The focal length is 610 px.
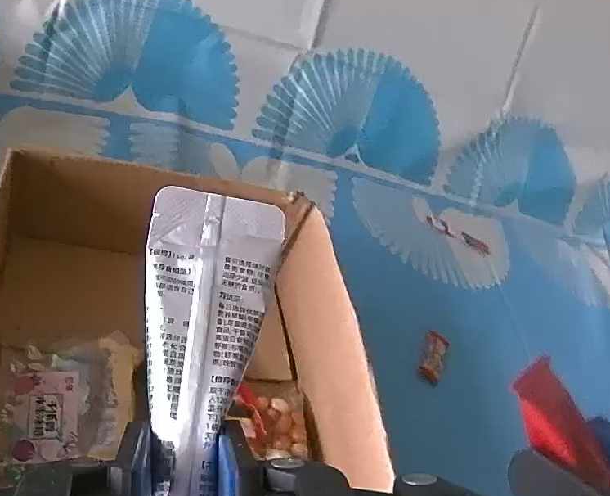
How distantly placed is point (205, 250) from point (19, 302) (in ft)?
1.376

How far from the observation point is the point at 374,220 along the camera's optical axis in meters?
0.809

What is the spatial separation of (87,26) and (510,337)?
65.1 cm

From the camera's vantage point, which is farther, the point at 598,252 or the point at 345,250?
the point at 598,252

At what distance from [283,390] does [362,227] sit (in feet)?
1.029

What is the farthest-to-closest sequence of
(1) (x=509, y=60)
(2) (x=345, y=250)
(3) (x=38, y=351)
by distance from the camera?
1. (1) (x=509, y=60)
2. (2) (x=345, y=250)
3. (3) (x=38, y=351)

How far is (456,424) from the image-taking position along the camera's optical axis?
0.630 metres

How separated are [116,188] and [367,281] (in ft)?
1.086

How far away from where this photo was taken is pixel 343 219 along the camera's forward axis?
79.0 centimetres

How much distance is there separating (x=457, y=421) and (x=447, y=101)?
0.440 m

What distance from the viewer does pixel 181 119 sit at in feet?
2.398

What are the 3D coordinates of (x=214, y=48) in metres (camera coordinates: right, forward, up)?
(-0.103, 0.715, 0.244)

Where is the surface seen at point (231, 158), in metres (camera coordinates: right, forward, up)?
(-0.089, 0.749, 0.111)

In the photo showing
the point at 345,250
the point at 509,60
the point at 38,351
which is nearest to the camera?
the point at 38,351

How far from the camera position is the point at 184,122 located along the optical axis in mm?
732

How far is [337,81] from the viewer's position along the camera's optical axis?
779 millimetres

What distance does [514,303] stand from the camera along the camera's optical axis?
0.816 m

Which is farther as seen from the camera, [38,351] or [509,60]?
[509,60]

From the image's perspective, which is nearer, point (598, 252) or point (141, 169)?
point (141, 169)

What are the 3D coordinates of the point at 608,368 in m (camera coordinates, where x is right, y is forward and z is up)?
(0.452, 0.804, -0.164)

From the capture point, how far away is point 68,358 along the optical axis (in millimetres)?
451

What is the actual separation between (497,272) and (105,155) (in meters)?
0.550

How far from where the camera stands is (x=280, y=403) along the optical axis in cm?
49.9
